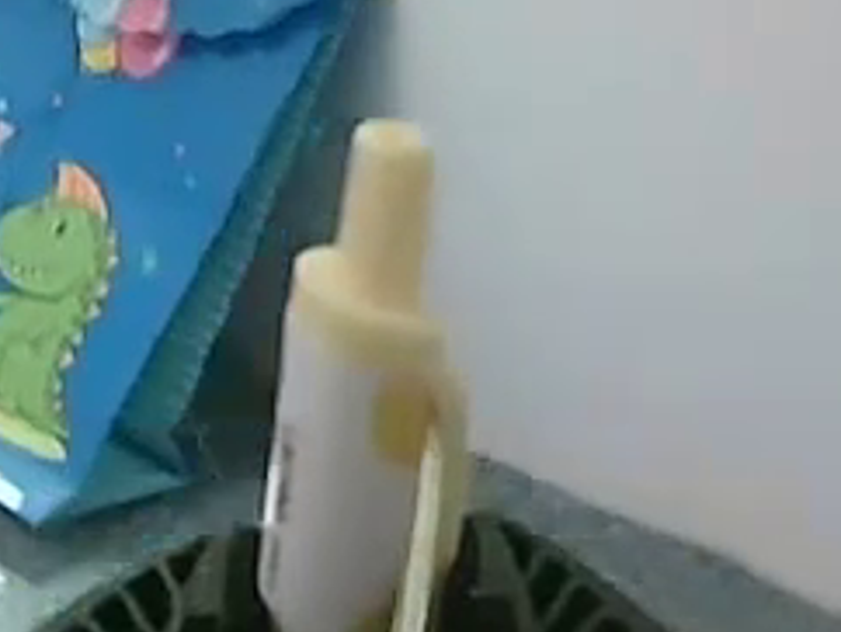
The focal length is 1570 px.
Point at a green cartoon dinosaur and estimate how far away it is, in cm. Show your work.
Pixel: (53, 248)
Endpoints: (8, 410), (75, 165)
Apparent size = sqrt((75 - 8)^2 + (410 - 165)^2) = 254 px
Actual size: about 9.8 cm
Distance = focal length * actual size / apparent size = 1570 * 9.8 / 254 = 60.6 cm
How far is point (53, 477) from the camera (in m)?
0.580
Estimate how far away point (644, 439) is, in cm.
57.5
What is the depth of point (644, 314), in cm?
56.9
